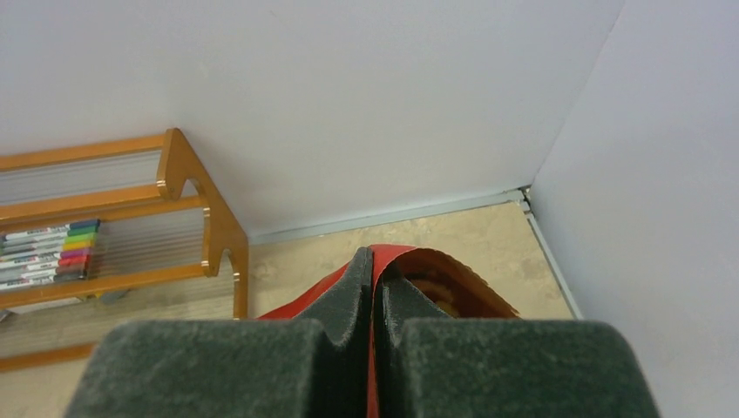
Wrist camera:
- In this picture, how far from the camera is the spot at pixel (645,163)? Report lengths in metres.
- 0.489 metres
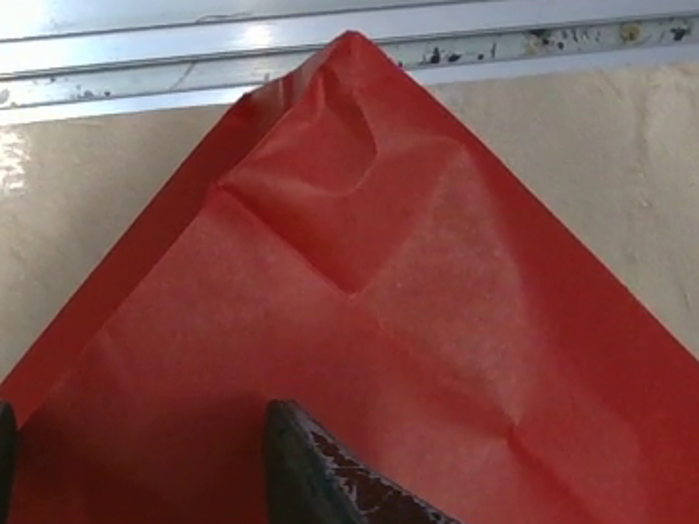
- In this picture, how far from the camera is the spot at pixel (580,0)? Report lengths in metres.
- 0.297 metres
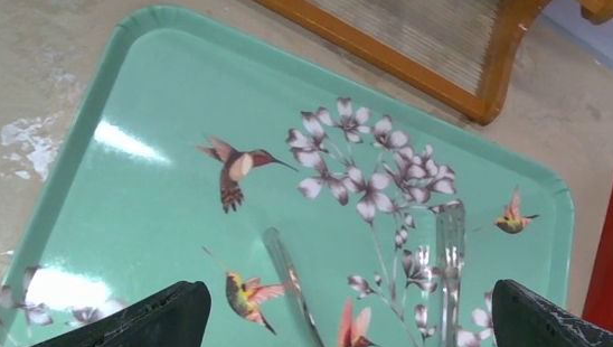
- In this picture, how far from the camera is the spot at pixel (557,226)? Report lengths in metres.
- 0.469 metres
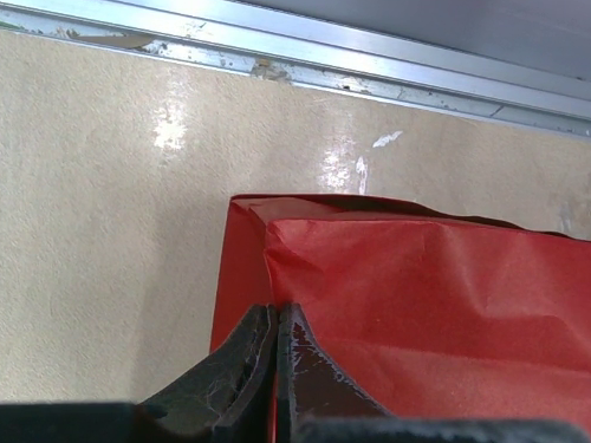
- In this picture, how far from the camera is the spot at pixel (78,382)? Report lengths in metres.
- 0.201 metres
